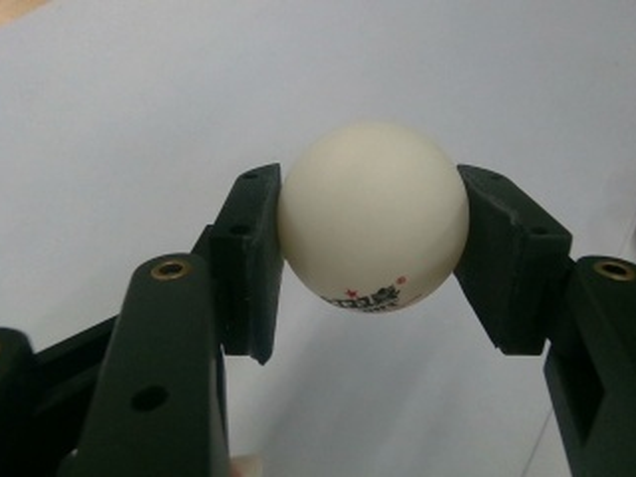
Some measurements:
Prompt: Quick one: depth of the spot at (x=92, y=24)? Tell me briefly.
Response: The scene depth at the spot at (x=92, y=24) is 22.1 centimeters.

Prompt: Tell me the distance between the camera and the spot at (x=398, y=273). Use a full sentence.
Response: From the look of it, the spot at (x=398, y=273) is 8.2 centimeters from the camera.

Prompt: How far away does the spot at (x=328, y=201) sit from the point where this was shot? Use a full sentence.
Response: Seen from the camera, the spot at (x=328, y=201) lies at a depth of 8.3 centimeters.

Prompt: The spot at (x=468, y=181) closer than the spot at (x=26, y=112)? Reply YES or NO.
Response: YES.

